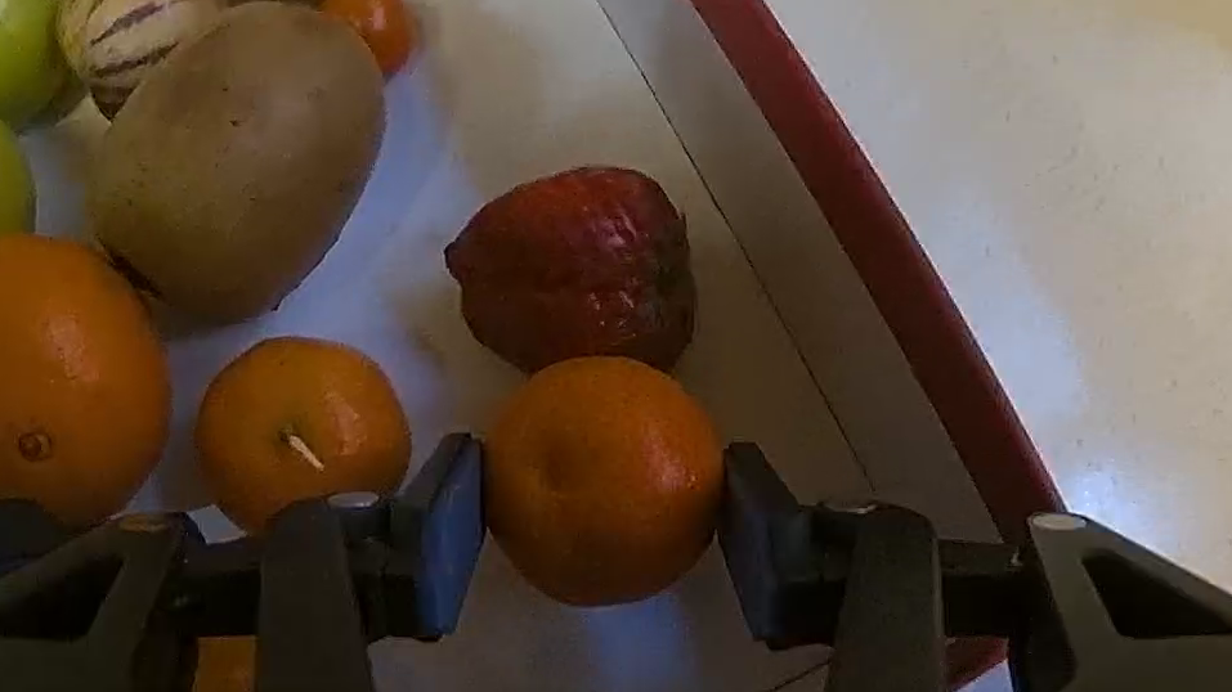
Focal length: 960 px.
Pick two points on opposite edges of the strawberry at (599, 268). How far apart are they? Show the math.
True size ≈ 4.7 cm
Edge pixels: (448, 272), (692, 267)
Apparent size = √((692 - 448)² + (272 - 267)²) = 244 px
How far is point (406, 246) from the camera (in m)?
0.20
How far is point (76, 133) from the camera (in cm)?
21.1
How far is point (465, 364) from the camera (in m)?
0.19
